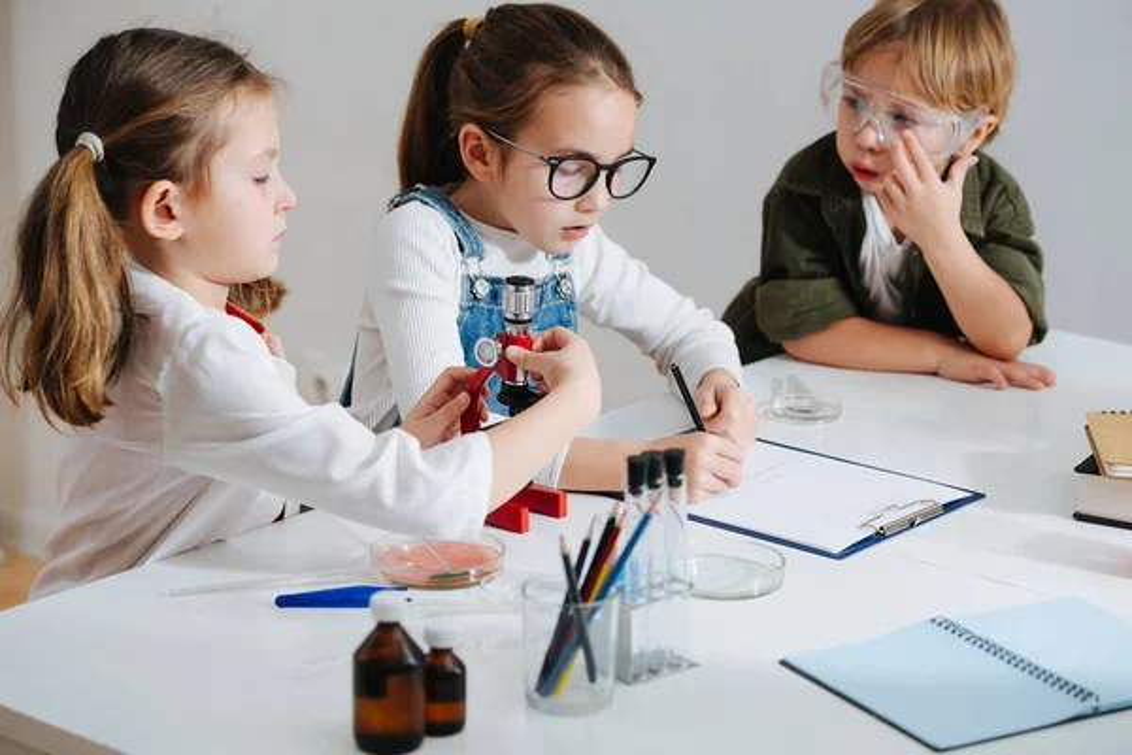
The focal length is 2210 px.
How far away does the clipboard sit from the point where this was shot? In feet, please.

5.8 ft.

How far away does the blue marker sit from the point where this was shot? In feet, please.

5.1 ft.

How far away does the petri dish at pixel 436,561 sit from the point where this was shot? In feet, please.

5.4 ft.

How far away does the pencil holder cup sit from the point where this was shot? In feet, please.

4.6 ft.

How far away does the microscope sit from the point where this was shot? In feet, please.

5.8 ft.

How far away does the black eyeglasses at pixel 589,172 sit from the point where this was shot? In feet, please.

6.4 ft.

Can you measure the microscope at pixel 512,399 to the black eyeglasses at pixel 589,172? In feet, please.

0.9 ft.

